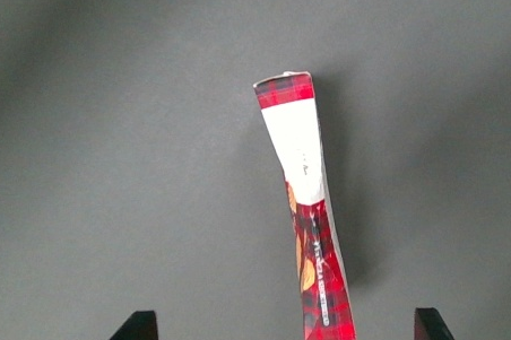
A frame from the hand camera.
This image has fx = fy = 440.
jaw tips to the box located at [310, 247] forward along the gripper's axis: 15.3 centimetres
L/R offset from the fingertips to the box located at [310, 247]: 0.9 centimetres right
